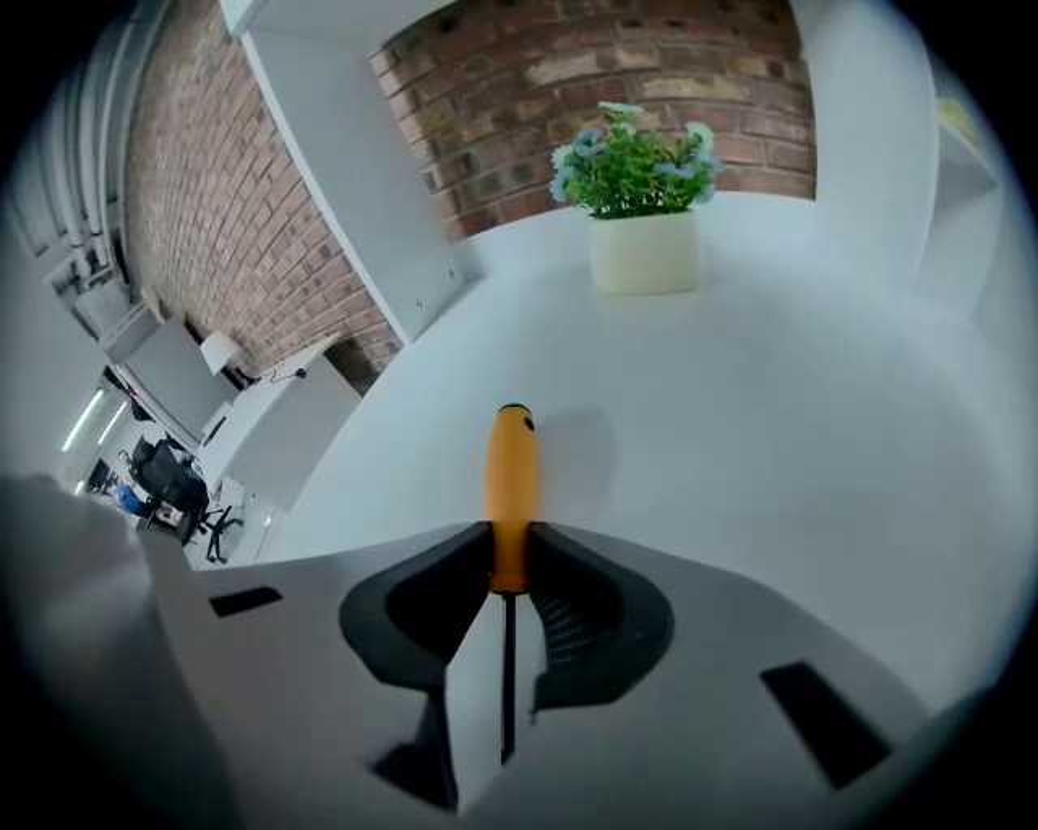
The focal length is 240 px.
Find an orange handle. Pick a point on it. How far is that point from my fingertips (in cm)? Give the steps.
Where the fingertips would meet: at (498, 519), depth ≈ 10.7 cm
Orange handle: at (510, 485), depth ≈ 11.4 cm
Forward = object depth - fingertip depth = 11.4 - 10.7 = 0.7 cm
Right of the fingertips ≈ 0.5 cm
Down from the fingertips ≈ -1.4 cm
Total distance = √(forward² + right² + down²) = √(0.7² + 0.5² + (-1.4)²) = 1.6 cm
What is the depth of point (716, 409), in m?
0.12
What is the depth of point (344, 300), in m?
0.65
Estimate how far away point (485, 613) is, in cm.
10.0
